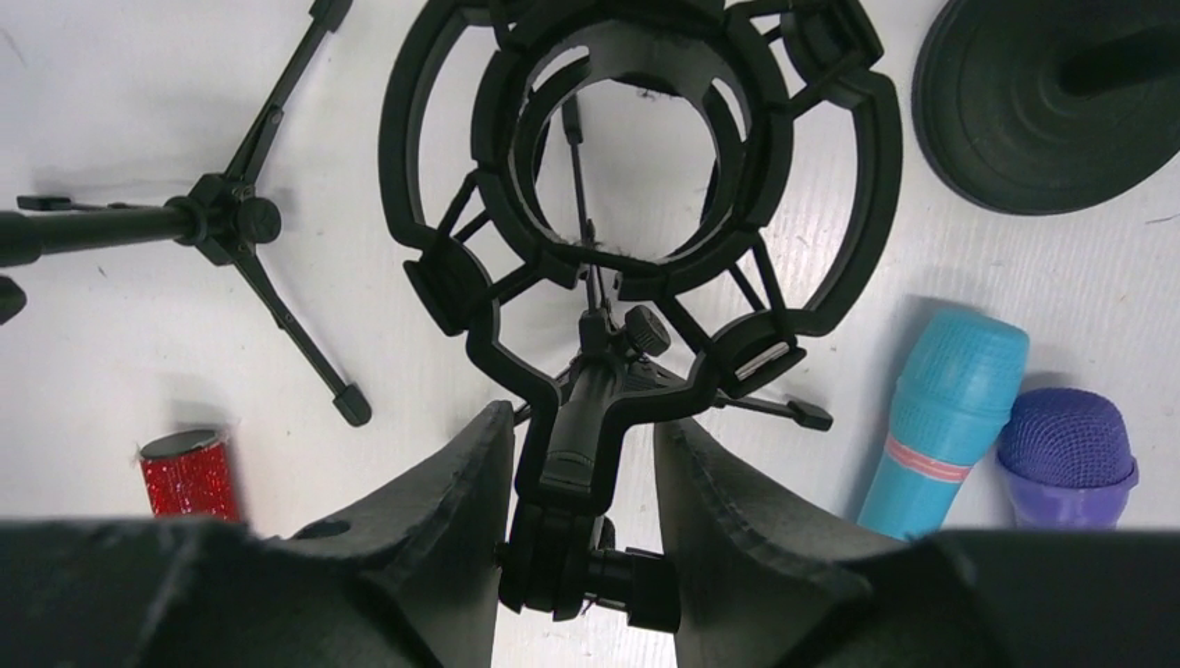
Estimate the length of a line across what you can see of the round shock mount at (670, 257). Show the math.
Physical size ≈ 8.5 cm
Endpoints: (420, 257), (878, 257)
Size in pixels = 878 − 420 = 458 px
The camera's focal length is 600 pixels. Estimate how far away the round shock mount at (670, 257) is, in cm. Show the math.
Depth = focal length × physical size ÷ size in pixels = 600 × 8.5 ÷ 458 = 11.1 cm
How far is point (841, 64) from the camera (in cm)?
10.6
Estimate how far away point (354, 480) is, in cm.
34.5
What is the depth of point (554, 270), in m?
0.106
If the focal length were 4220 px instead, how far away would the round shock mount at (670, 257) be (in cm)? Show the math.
Depth = focal length × physical size ÷ size in pixels = 4220 × 8.5 ÷ 458 = 78.3 cm
